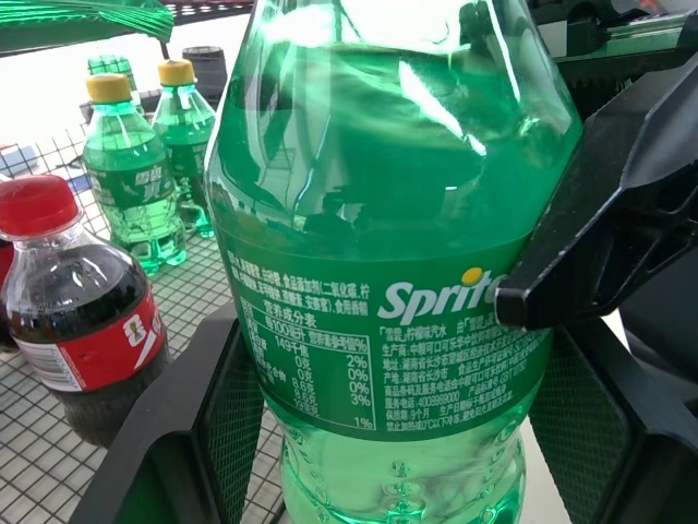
For a two-finger grasp, how wide is the green bottle @ (124, 155)? (in metres)
Answer: ~0.057 m
How long is the green bottle @ (124, 155) please? (in metres)
Answer: ~0.160 m
